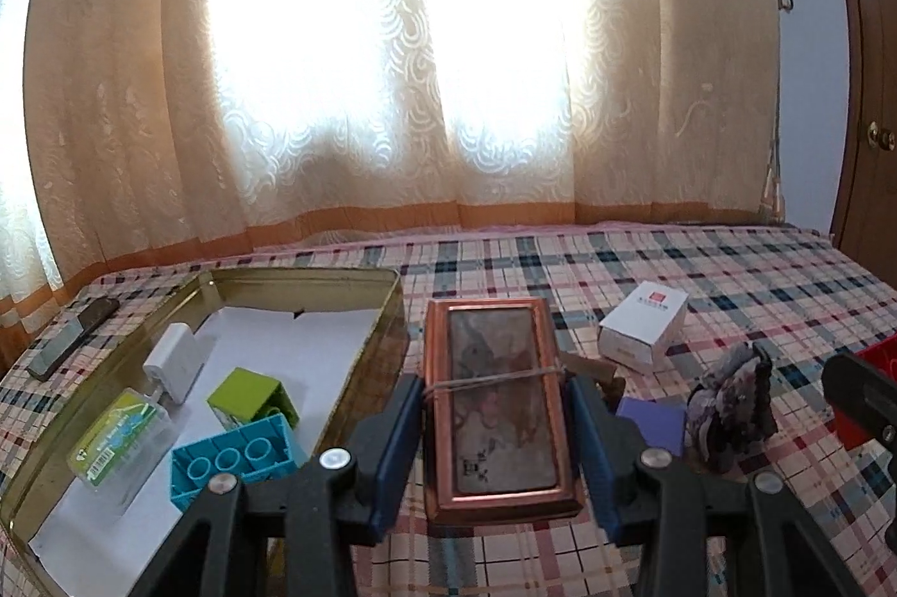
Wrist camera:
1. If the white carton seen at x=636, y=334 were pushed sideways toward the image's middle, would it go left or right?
left
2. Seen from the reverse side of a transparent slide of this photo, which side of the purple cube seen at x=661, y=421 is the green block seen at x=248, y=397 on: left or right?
right
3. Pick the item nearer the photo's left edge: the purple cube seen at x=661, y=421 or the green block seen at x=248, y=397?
the green block
